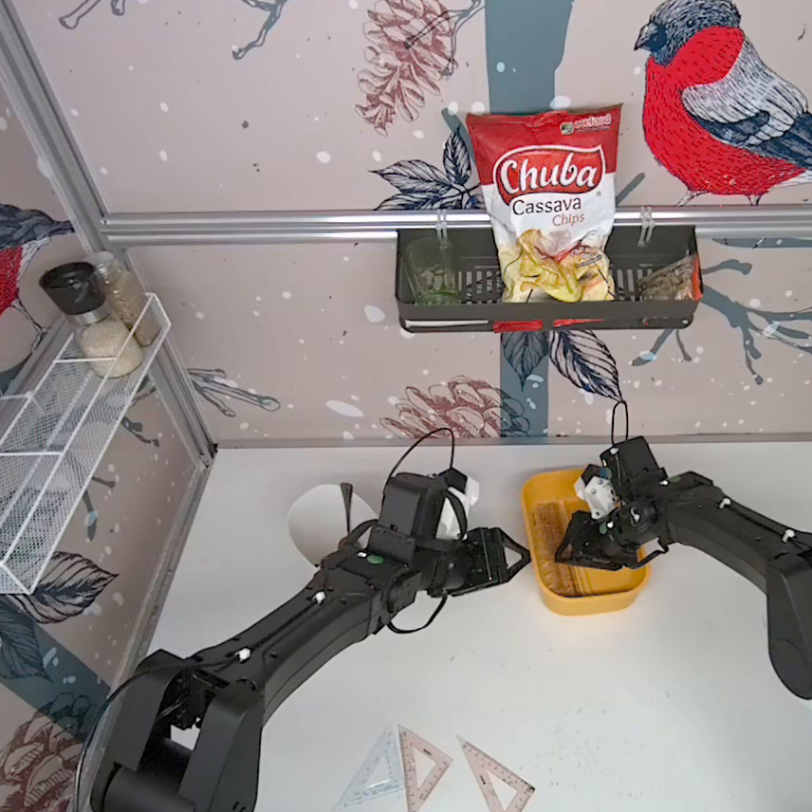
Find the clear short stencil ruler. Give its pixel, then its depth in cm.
(711, 811), 83.5 cm
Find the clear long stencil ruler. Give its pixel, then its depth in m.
(547, 764), 0.868 m
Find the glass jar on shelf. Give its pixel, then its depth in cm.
(126, 296), 86.3 cm
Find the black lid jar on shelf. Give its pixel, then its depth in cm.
(78, 288), 78.5 cm
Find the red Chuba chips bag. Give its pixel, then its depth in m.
(553, 198), 0.833 m
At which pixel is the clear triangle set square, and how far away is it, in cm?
(362, 791), 85.0 cm
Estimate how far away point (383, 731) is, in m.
0.90
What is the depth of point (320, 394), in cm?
121.5
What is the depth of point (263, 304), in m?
1.07
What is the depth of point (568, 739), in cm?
89.4
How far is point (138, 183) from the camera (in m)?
0.92
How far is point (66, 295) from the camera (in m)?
0.79
